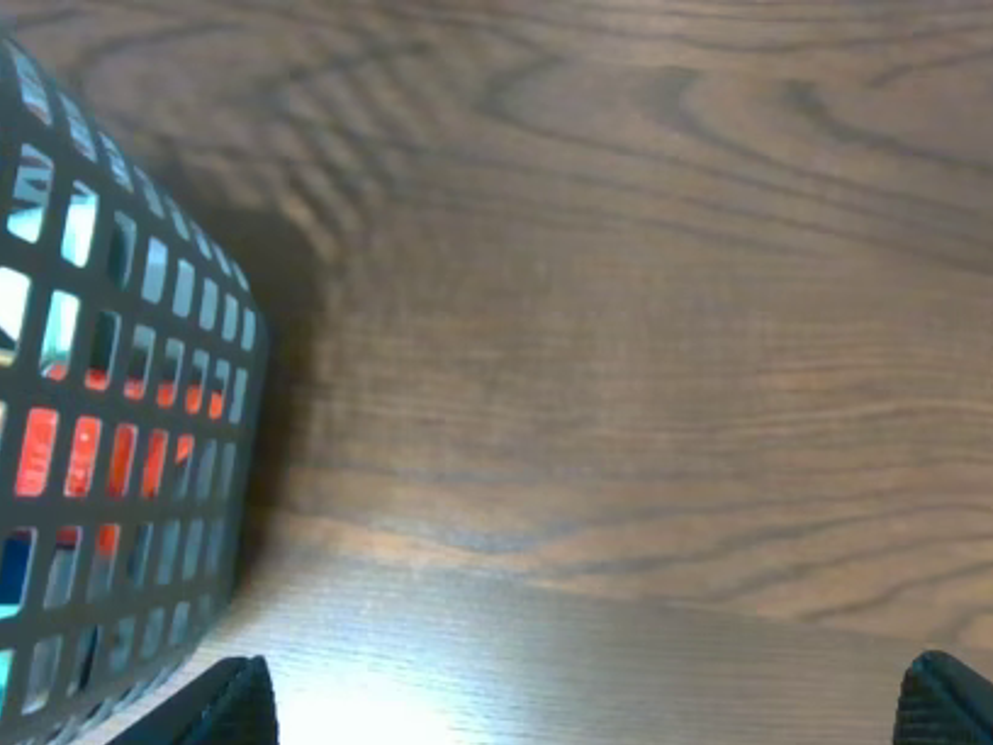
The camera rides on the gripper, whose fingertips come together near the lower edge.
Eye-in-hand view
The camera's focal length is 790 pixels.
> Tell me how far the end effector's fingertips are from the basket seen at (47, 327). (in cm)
Right now, the basket seen at (47, 327) is 21.4cm from the gripper tips.
